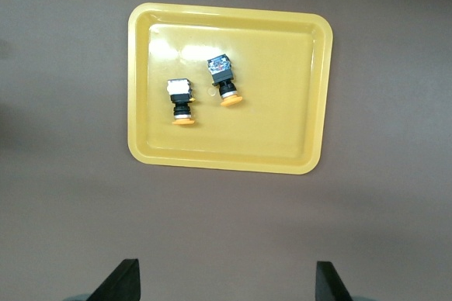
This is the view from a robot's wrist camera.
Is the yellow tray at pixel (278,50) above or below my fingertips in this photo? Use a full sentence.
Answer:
The yellow tray at pixel (278,50) appears above the fingertips in the photo.
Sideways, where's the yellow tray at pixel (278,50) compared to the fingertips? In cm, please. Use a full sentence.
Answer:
Seen from the wrist camera, the yellow tray at pixel (278,50) is offset from the fingertips by 6.2 centimetres right.
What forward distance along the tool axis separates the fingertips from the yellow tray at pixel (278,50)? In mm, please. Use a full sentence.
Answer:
Only counting the approach direction, the yellow tray at pixel (278,50) is forward of the fingertip plane by 377 millimetres.
